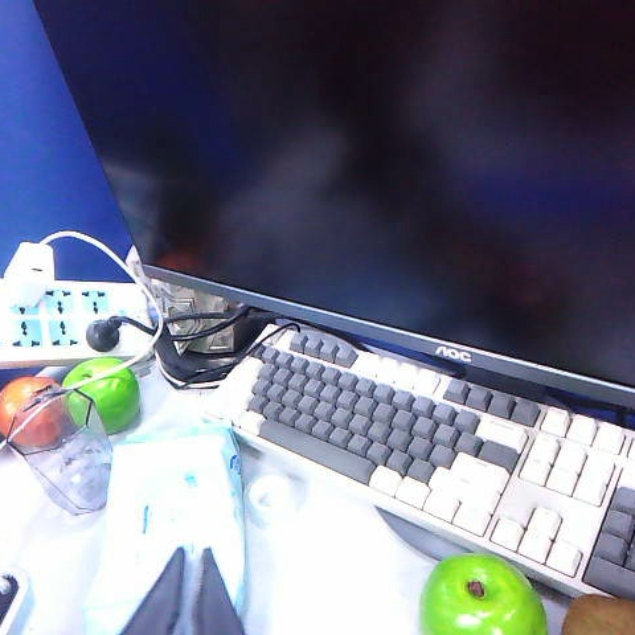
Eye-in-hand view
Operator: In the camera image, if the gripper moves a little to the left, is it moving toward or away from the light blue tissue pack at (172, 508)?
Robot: toward
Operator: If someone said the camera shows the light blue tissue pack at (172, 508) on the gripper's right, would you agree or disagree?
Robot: disagree
